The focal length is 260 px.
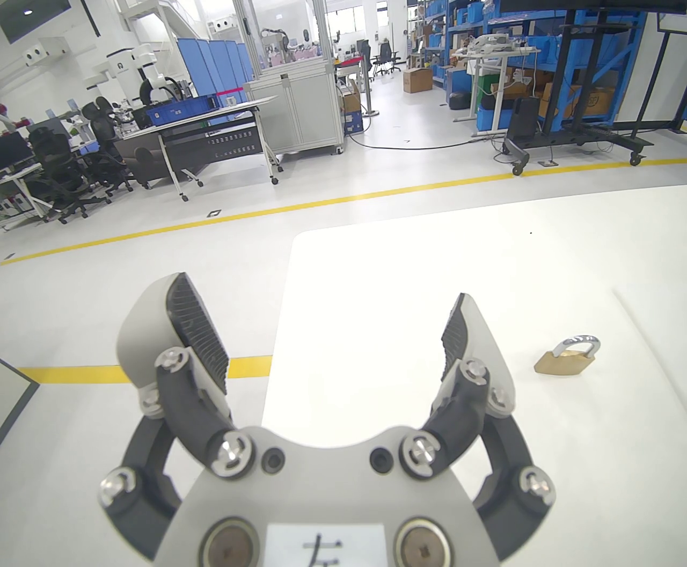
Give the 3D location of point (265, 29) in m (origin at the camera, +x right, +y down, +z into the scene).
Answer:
(-0.681, -2.551, 2.401)

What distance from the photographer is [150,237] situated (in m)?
2.373

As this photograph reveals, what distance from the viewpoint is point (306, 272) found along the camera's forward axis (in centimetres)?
44.3

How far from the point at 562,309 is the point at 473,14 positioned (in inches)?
190.84

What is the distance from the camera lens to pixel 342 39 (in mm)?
5436

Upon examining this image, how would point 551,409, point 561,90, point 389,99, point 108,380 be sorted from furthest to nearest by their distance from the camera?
1. point 389,99
2. point 561,90
3. point 108,380
4. point 551,409

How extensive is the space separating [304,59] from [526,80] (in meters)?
2.170

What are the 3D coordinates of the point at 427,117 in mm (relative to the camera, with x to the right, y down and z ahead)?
(1298, -2328, 3475)

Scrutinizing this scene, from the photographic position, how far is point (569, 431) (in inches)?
8.94

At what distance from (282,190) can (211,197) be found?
845 mm

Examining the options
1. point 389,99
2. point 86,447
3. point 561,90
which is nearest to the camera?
point 86,447

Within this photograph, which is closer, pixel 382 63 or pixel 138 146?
pixel 138 146

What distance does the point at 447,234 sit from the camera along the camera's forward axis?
1.486ft

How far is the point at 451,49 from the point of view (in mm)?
4045

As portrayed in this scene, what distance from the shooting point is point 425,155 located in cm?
254.9

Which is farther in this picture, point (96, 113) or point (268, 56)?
point (96, 113)

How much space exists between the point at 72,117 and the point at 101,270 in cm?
330.4

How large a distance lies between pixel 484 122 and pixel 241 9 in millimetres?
2648

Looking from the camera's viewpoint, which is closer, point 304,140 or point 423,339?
point 423,339

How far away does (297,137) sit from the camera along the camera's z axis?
2.988 metres

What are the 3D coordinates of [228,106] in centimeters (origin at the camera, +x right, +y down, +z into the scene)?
(-107.7, -182.2, 253.2)

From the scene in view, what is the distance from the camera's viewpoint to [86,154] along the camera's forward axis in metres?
3.381

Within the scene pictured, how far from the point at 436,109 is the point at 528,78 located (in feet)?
5.372
